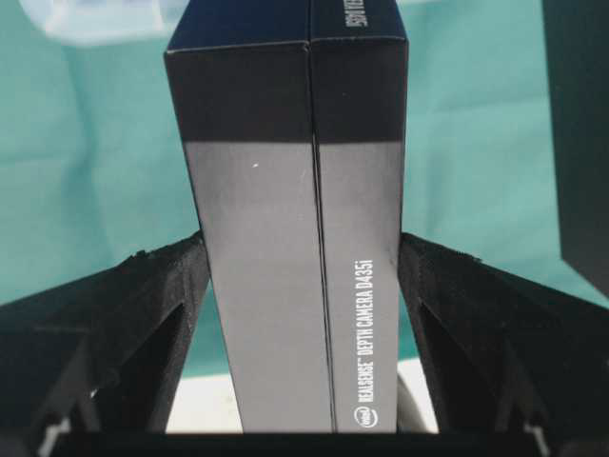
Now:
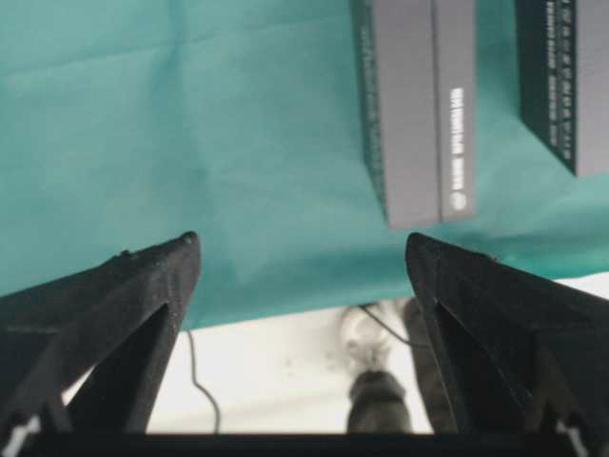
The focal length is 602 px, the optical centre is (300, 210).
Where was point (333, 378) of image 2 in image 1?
hidden
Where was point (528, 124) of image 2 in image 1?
hidden
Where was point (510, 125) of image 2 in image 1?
hidden
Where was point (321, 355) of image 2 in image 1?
hidden
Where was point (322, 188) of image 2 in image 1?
hidden
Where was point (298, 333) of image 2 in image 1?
hidden
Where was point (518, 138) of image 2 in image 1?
hidden
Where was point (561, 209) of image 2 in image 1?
hidden
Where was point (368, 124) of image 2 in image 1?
hidden
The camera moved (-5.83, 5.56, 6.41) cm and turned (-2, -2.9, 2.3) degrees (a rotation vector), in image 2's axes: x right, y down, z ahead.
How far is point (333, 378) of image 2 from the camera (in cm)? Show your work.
Same point in image 1: hidden, so can't triangulate
Depth by eye ≈ 157.8 cm
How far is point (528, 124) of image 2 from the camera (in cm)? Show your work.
Same point in image 1: hidden, so can't triangulate
Depth by eye ≈ 42.7 cm
